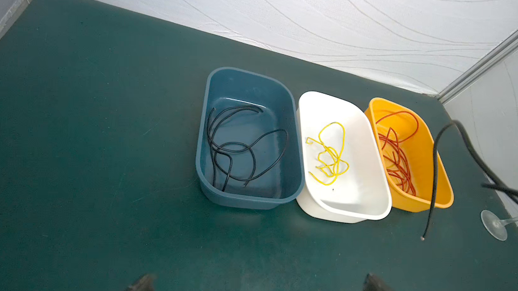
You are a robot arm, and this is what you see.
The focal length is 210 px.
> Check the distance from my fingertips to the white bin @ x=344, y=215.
26 cm
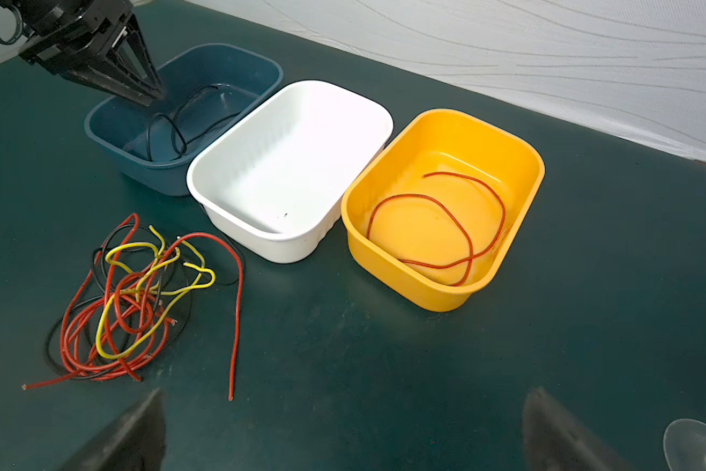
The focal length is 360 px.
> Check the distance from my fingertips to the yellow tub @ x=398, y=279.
26 cm
